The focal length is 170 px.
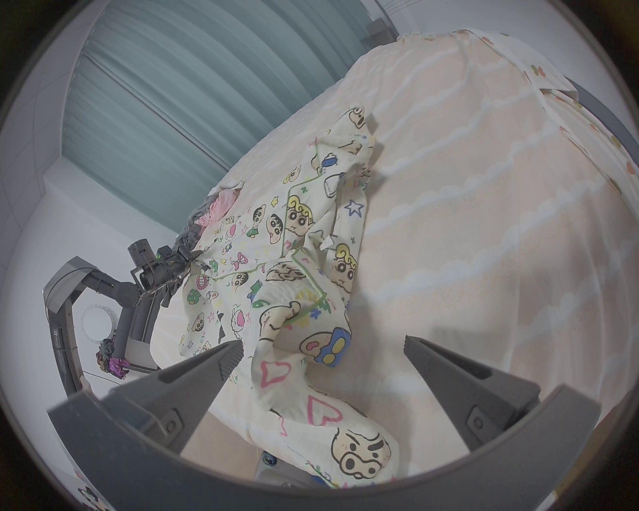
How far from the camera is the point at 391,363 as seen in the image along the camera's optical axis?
0.374ft

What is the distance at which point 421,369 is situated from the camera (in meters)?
0.068

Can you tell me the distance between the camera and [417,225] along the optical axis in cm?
14.7

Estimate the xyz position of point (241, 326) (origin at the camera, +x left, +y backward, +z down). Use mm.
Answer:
(119, -237, 107)

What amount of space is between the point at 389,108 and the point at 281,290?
1.095 feet

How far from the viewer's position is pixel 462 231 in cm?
11.8

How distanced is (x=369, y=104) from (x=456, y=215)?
0.304 m

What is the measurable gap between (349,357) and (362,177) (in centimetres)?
19.2

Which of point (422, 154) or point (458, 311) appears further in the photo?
point (422, 154)

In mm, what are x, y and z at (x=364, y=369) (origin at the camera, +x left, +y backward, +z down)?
(-37, -123, 93)

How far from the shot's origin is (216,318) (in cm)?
30.6

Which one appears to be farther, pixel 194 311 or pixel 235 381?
pixel 194 311

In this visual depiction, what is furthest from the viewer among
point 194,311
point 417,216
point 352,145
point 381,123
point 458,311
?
point 194,311

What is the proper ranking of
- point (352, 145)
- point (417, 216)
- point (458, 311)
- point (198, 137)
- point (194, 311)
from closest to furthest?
1. point (458, 311)
2. point (417, 216)
3. point (352, 145)
4. point (194, 311)
5. point (198, 137)

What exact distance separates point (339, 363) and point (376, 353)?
3.5 centimetres

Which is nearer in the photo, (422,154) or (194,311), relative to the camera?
(422,154)

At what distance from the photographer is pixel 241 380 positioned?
0.625 feet

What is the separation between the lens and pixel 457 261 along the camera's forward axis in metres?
0.114

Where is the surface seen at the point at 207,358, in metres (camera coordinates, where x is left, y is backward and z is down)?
(0.049, -0.060, 0.045)

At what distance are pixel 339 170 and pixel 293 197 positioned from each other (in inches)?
2.35

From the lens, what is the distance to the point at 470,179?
0.411 feet

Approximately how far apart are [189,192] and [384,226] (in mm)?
2241

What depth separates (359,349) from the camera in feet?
0.435
